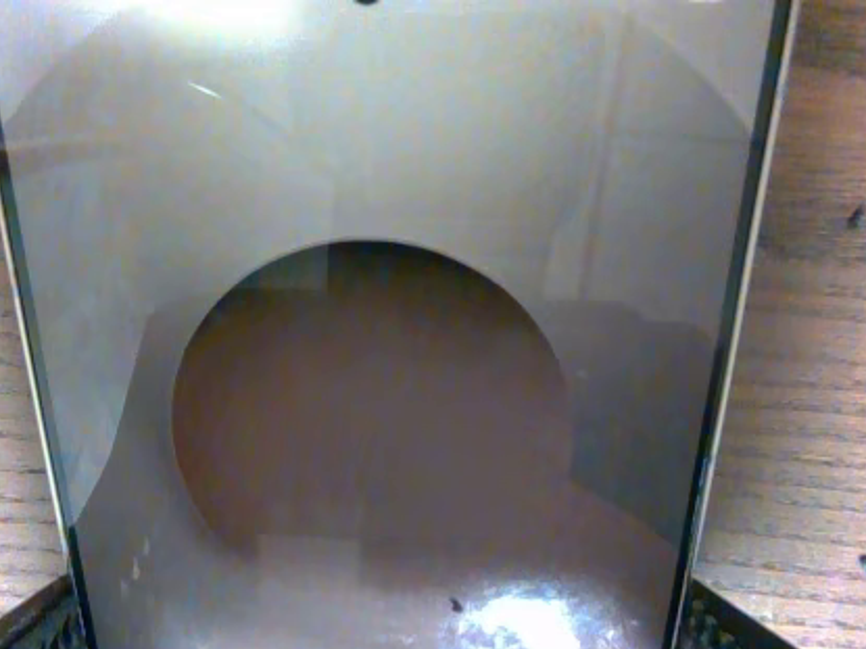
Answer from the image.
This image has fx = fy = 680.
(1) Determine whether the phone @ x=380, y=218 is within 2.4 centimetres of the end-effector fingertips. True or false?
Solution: False
